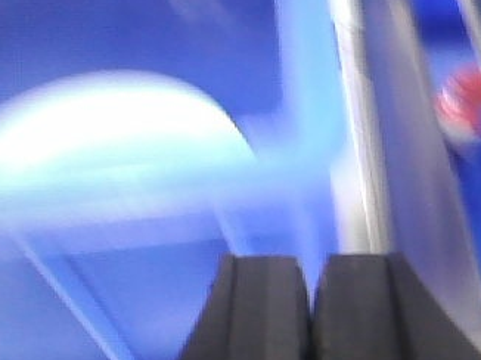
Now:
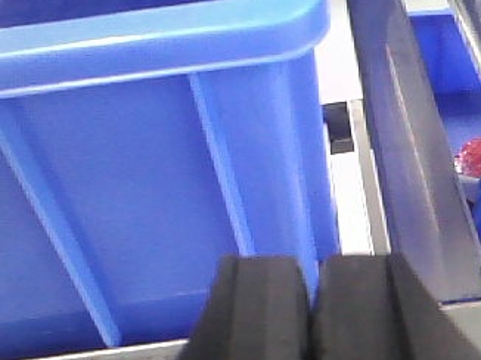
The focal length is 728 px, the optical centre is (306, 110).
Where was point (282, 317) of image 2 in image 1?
on the gripper
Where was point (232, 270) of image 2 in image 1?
on the gripper
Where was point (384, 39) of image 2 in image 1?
[384, 27]
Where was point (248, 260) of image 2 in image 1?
on the gripper
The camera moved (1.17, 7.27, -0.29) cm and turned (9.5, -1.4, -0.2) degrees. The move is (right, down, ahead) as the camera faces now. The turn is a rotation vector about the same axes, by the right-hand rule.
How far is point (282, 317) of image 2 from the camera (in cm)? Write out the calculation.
Same point in image 1: it moves with the camera, so can't triangulate
Estimated depth ≈ 9.4 cm
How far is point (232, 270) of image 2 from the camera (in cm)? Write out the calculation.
Same point in image 1: it moves with the camera, so can't triangulate
Estimated depth ≈ 10.6 cm
